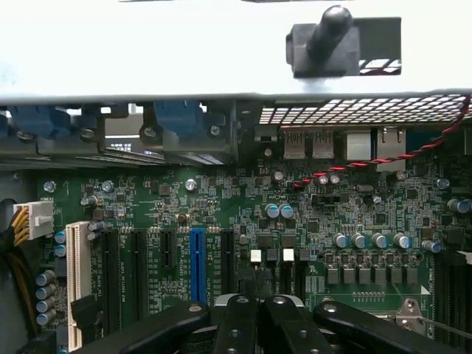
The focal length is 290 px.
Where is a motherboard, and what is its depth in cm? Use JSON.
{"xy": [178, 234], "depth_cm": 20.2}
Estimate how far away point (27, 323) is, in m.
0.20
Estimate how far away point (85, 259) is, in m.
0.20
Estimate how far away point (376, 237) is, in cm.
19.0
